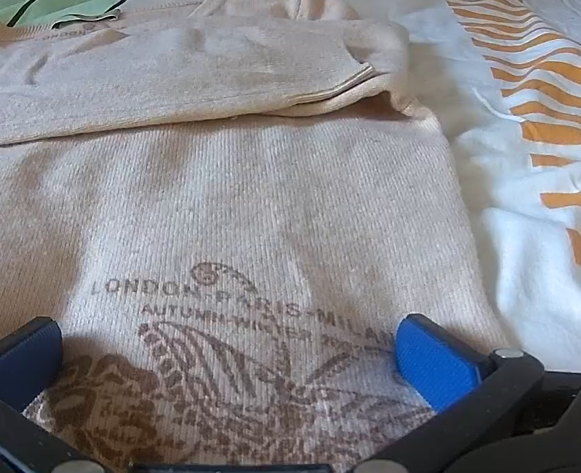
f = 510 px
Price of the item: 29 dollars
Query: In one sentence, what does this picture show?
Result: A close-up of a beige ribbed garment with a brown print, partly folded and lying on white fabric with an orange pattern, with blue-tipped gripper fingers at the bottom edges.
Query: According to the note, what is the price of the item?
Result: The item's price is 29 dollars.
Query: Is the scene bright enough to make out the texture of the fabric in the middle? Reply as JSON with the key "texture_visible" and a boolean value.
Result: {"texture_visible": true}
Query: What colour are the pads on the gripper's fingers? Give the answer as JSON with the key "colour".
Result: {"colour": "blue"}
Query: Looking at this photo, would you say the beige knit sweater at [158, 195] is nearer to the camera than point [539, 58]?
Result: Yes
